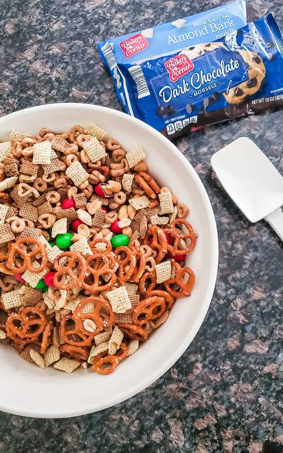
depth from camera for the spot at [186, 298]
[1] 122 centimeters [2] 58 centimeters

2

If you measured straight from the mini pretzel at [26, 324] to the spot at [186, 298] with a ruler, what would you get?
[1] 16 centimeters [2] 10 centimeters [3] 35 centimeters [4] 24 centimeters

1

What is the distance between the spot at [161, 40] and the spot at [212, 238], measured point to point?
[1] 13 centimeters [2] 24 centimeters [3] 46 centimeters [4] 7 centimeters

2

